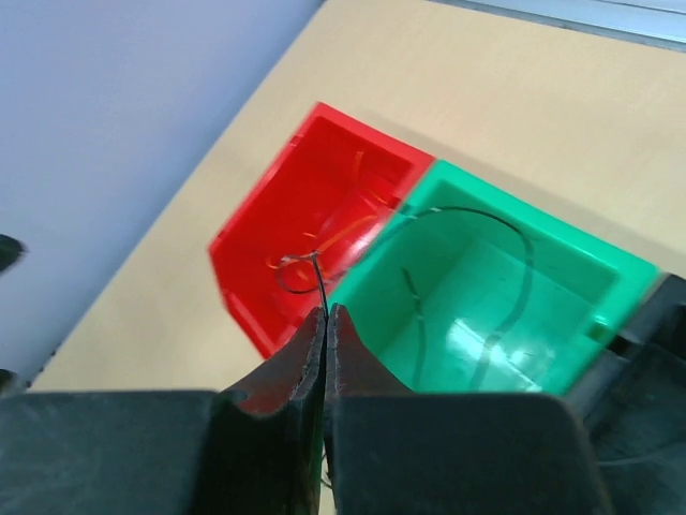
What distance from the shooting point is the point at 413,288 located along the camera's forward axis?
272mm

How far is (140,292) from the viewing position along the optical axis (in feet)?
1.610

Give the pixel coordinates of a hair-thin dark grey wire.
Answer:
(319, 281)

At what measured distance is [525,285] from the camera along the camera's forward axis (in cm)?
26.0

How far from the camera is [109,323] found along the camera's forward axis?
50.3cm

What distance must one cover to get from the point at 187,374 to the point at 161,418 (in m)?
0.401

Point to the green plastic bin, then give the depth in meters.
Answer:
[579, 238], 0.182 meters

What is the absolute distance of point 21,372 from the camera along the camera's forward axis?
0.605 metres

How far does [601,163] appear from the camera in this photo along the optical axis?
10.41 inches

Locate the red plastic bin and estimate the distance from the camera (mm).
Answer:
[241, 290], 340 mm

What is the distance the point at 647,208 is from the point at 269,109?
0.385 meters

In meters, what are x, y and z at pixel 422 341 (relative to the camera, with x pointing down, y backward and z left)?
(0.054, -0.282, -0.052)

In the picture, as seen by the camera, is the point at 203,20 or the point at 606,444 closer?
the point at 606,444

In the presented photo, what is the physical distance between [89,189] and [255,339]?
0.362 m

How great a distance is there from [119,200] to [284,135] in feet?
0.828

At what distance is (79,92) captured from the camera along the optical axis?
18.09 inches

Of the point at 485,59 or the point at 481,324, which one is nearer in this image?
the point at 481,324

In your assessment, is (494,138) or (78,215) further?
(78,215)

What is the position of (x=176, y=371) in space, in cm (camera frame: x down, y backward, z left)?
(10.8, -40.8, 16.3)

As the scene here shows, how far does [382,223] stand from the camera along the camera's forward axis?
241 millimetres
